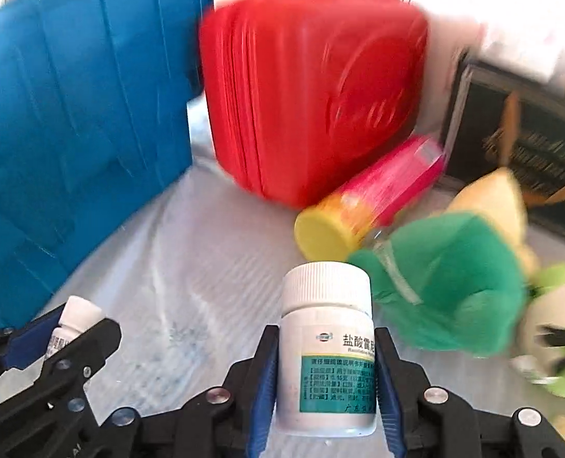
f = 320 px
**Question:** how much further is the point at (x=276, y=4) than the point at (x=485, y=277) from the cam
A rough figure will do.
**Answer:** 4 cm, approximately.

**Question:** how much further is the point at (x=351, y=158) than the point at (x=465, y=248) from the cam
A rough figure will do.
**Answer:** 13 cm, approximately.

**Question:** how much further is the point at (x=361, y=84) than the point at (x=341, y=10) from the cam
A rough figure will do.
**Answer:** 6 cm, approximately.

